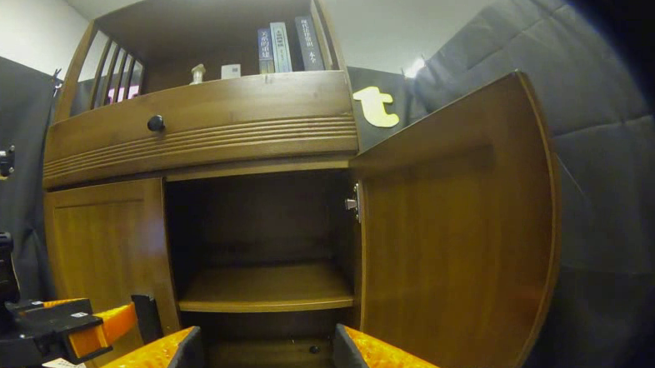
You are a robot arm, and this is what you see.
Checking the surface at (221, 83) against the surface at (362, 62), the one with less depth is the surface at (221, 83).
The depth at the surface at (141, 286) is 12.3 in.
The camera's distance to the surface at (406, 98) is greater than its distance to the surface at (87, 292) by 34.9 in.
The direct distance between the surface at (406, 98) and the surface at (221, 83) works out to 38.9 in.
